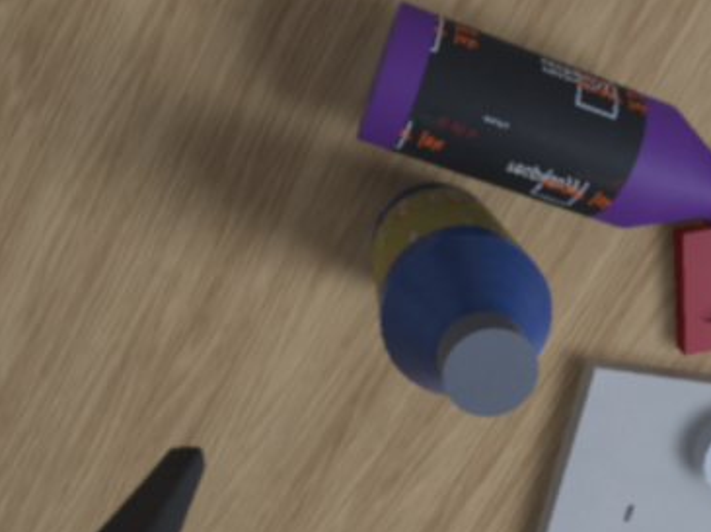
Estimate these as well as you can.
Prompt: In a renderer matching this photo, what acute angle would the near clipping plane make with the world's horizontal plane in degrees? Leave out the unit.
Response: 19

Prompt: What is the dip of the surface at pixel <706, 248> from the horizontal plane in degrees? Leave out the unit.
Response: 0

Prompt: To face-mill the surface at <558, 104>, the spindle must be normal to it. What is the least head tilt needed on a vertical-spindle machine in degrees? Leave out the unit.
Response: 24

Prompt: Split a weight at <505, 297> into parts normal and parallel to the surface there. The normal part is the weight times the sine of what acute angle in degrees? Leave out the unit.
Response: 36

